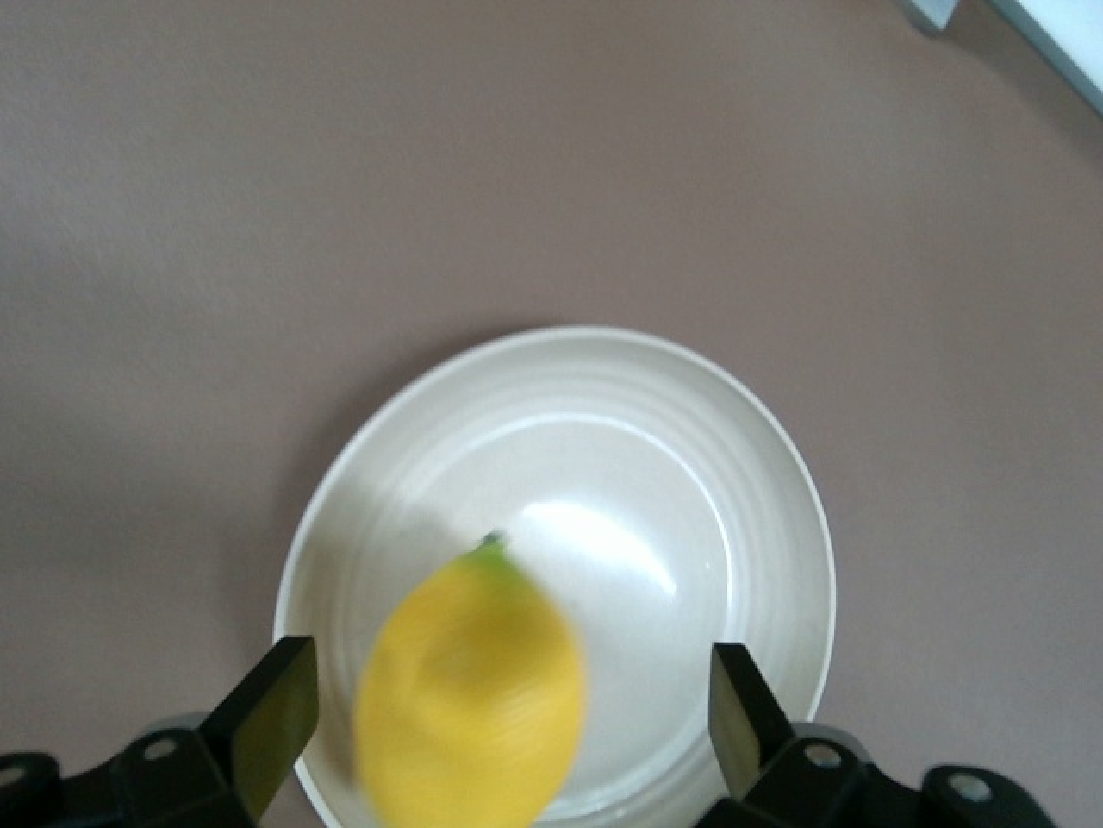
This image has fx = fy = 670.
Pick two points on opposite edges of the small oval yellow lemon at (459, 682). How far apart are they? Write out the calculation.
Actual span ≈ 7.3 cm
Endpoints: (359, 682), (586, 682)
Apparent span = 586 - 359 = 227 px
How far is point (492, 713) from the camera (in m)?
0.20
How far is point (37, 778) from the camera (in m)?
0.10
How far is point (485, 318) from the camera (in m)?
0.23
